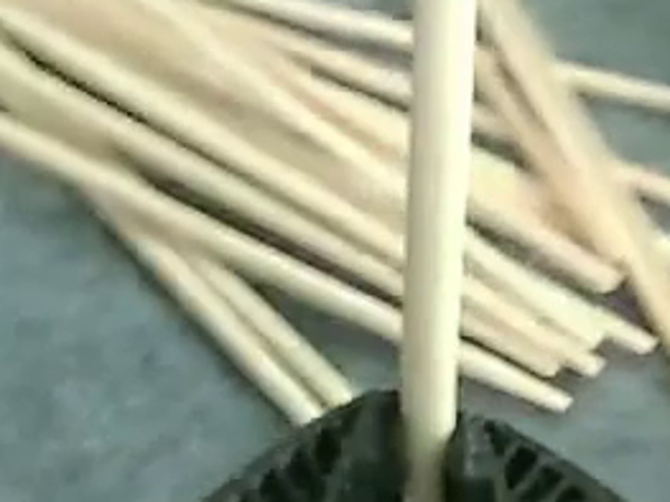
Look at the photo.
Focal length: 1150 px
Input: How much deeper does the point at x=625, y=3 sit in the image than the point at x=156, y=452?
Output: ~57 millimeters
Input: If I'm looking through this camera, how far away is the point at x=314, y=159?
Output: ~279 millimeters
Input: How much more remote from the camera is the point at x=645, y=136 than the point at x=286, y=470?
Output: ~174 millimeters
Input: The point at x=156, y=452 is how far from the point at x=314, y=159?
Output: ~77 millimeters
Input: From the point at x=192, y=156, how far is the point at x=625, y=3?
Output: ~125 millimeters
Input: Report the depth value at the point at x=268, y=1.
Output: ~292 millimeters
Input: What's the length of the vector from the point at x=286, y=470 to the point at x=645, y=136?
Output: ~199 millimeters
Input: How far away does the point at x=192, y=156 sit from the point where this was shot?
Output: ~276 millimeters
